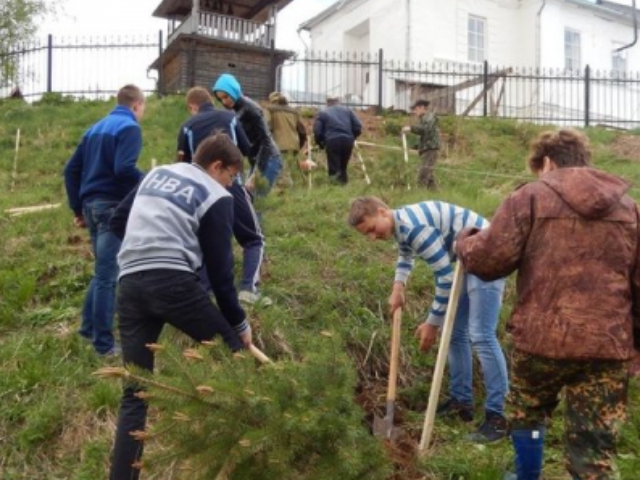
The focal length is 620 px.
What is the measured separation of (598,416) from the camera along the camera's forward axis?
2412mm

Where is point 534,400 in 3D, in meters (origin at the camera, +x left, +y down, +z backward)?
(-0.91, 0.69, -2.68)

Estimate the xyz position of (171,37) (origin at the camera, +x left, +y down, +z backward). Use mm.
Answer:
(3653, -4967, -15273)

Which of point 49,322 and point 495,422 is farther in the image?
point 49,322

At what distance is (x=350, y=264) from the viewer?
5.52m

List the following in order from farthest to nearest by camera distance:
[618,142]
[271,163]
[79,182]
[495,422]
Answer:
[618,142]
[271,163]
[79,182]
[495,422]

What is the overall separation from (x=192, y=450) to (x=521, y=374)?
4.56 ft

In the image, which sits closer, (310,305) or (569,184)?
(569,184)

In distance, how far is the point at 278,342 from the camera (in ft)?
14.0

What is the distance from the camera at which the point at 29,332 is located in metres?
4.74

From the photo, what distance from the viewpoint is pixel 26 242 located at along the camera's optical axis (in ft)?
21.6

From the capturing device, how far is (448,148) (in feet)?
40.4

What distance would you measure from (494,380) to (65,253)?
4621mm

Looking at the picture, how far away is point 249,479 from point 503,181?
330 inches

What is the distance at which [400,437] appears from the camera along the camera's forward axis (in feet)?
11.4

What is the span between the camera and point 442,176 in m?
9.93

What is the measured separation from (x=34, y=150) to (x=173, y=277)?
34.2 feet

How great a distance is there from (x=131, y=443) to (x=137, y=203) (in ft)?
3.48

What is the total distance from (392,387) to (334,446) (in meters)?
1.37

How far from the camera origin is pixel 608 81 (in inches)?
627

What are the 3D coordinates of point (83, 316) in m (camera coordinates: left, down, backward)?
(1.77, 0.57, -4.56)

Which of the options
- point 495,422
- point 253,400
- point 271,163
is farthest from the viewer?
point 271,163

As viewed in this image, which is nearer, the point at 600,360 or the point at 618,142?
the point at 600,360
